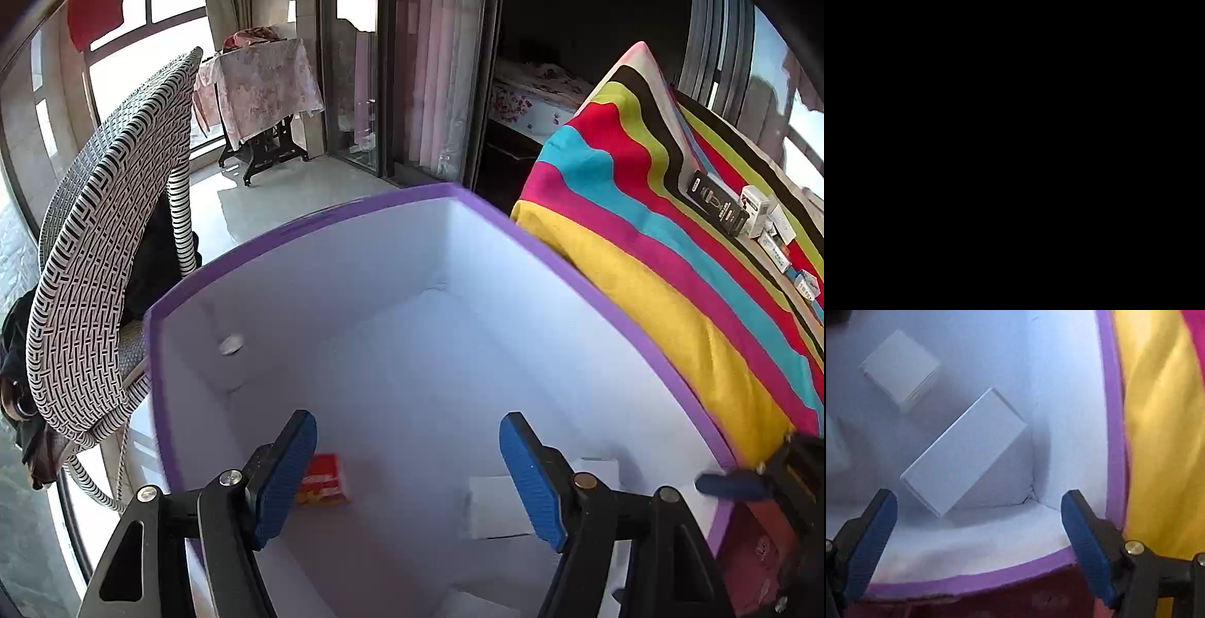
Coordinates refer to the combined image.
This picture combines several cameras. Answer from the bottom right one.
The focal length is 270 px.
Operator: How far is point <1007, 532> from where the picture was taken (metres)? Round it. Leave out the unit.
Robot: 0.14
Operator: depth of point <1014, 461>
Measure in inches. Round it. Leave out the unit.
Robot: 7
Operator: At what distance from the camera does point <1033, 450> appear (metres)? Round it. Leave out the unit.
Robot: 0.18
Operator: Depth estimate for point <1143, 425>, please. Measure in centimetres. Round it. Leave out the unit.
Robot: 10
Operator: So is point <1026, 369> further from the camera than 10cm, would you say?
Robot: Yep.
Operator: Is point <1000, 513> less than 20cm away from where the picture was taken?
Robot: Yep.
